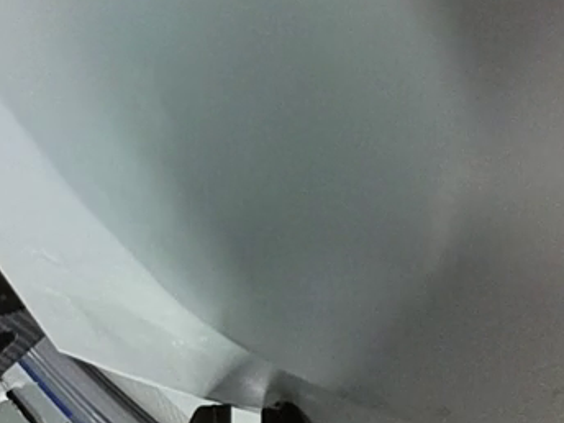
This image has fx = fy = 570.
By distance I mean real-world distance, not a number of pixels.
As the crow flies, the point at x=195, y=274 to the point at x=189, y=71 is 42 millimetres.
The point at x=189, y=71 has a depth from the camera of 80 millimetres.
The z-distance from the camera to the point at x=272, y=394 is 108 millimetres.
